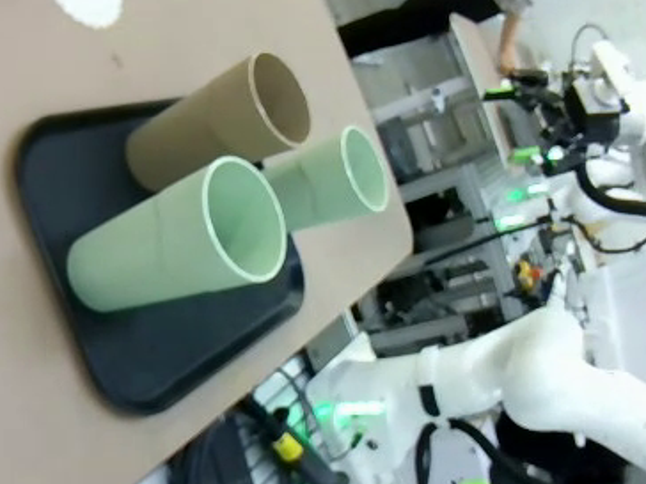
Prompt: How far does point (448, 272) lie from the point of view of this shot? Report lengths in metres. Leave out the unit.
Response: 2.759

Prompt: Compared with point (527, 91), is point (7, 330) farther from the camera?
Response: No

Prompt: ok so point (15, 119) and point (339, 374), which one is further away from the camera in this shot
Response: point (339, 374)

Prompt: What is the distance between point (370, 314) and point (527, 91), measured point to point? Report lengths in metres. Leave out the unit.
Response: 2.029

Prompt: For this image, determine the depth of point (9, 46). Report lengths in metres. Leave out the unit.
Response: 0.482

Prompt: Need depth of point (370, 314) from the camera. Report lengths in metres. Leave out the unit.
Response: 2.765

